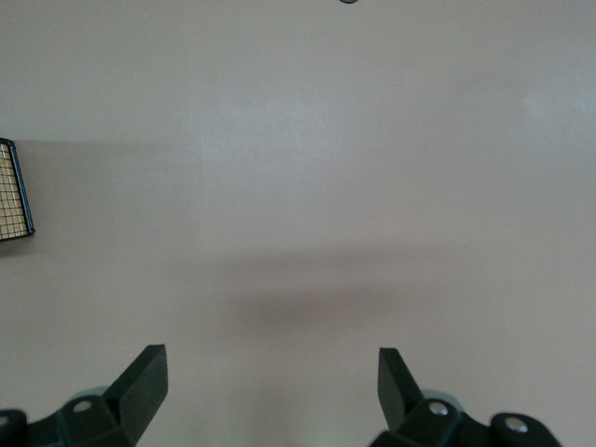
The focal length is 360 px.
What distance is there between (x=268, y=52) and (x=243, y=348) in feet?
1.646

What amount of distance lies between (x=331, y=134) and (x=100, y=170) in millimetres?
386

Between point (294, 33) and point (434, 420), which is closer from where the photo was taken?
point (434, 420)

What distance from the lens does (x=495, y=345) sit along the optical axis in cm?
65.1

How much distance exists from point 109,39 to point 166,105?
13.3 centimetres

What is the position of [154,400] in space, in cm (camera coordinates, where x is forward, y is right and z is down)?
(13.6, -5.6, 6.7)

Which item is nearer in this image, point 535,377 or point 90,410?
point 90,410

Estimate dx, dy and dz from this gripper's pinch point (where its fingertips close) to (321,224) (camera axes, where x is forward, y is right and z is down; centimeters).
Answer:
(45.0, 4.7, -6.0)

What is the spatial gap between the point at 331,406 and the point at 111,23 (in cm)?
74.6

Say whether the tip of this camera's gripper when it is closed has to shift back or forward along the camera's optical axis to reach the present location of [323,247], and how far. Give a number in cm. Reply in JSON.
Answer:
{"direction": "forward", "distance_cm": 45.5}

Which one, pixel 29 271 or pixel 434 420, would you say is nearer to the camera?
pixel 434 420

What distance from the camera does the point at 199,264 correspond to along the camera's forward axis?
614mm

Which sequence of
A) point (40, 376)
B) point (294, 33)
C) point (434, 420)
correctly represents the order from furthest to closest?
point (40, 376) > point (294, 33) > point (434, 420)

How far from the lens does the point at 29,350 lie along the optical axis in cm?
62.1

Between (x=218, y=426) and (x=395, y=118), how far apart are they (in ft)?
2.051

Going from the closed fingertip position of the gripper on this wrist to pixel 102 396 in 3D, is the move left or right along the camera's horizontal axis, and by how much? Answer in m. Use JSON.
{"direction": "left", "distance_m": 0.052}

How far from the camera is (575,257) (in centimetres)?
63.6

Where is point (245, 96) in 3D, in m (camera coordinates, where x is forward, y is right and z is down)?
(0.585, -0.089, -0.209)

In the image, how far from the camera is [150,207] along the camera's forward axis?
1.970 ft

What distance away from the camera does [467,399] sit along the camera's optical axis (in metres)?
0.661

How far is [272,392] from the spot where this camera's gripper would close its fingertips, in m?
0.541

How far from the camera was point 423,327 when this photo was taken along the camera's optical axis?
64.2cm

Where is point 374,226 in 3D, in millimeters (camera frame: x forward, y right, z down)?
(617, 127, 3)

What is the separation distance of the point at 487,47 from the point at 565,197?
0.961 ft

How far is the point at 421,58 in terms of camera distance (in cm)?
58.7

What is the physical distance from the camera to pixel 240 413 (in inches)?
25.53

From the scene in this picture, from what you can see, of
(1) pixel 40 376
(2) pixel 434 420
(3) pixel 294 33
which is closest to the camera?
(2) pixel 434 420
